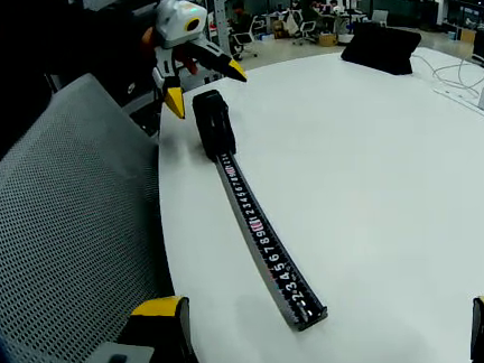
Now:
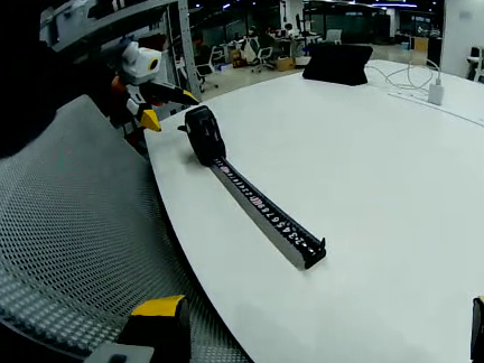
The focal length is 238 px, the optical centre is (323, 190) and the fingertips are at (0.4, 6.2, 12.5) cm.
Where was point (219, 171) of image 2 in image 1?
[223, 171]
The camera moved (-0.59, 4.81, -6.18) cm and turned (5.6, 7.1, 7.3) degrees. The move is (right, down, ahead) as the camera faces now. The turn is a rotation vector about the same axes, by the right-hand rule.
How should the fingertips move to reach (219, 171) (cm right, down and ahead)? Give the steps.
Same point in image 1: (223, 171)
Lens distortion: small
Corrected for the turn = (223, 171) rotated by (-5.6, -7.1, -7.3) degrees = (186, 209)
Disparity in y = 209 - 171 = 38 px
Pixels from centre = 209 - 190 = 19 px
Depth = (focal length * move down - pixels from centre * move ahead) / disparity = (238 * 4.81 - 19 * (-6.18)) / 38 = (1144.78 - (-117.42)) / 38 = 1262.2 / 38 = 33.2 cm
Right of the camera ~ -15.6 cm
Down from the camera ~ -2.8 cm
Offset = (right, down, depth) - fingertips = (-15.6, -2.8, 33.2) - (0.4, 6.2, 12.5) = (-16.0, -9.0, 20.7) cm
If I closed now, would that point be between the fingertips? no
